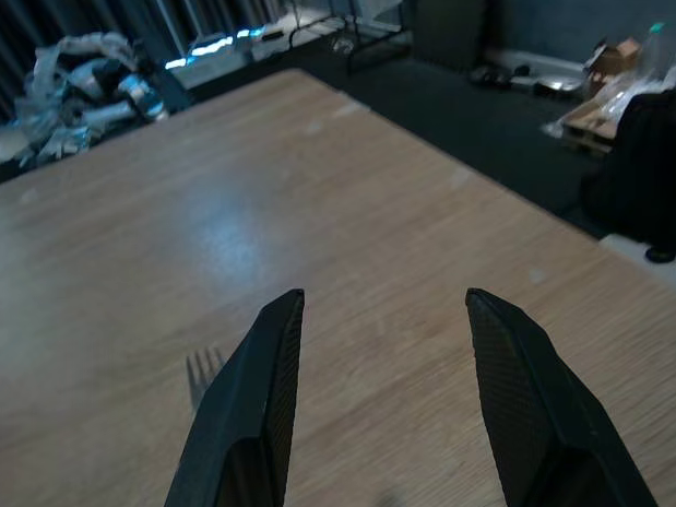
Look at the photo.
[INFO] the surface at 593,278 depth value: 20.7 cm
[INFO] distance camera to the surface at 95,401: 22.3 cm
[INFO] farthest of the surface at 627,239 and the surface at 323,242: The surface at 627,239
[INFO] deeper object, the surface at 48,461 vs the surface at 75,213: The surface at 75,213
